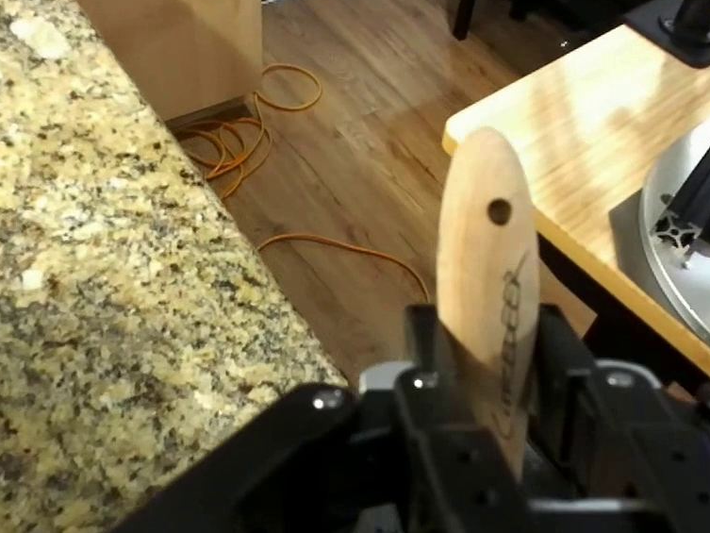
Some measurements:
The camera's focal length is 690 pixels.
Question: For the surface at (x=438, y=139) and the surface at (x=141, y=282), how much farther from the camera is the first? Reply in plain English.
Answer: 54.8 inches, approximately.

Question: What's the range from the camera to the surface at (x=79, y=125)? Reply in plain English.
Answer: Around 20.5 inches.

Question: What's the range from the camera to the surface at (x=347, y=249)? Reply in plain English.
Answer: Roughly 62.0 inches.

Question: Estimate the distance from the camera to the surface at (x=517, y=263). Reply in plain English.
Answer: 5.8 inches, roughly.

